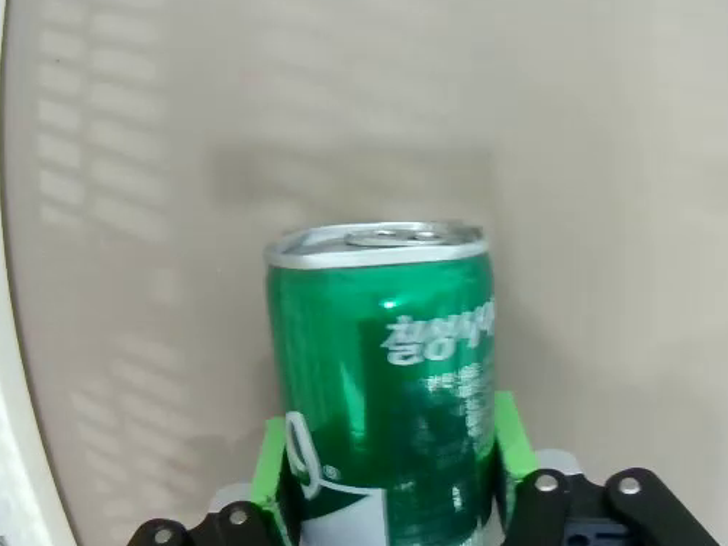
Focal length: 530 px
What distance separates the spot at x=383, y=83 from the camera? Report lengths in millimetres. 137 millimetres
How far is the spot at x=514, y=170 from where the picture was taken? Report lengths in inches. 5.6 inches
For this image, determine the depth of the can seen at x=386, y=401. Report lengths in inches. 3.9 inches
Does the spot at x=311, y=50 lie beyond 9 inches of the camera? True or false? false
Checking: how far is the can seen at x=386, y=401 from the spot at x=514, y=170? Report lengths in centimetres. 7.8 centimetres
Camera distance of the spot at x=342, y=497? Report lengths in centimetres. 10.6 centimetres
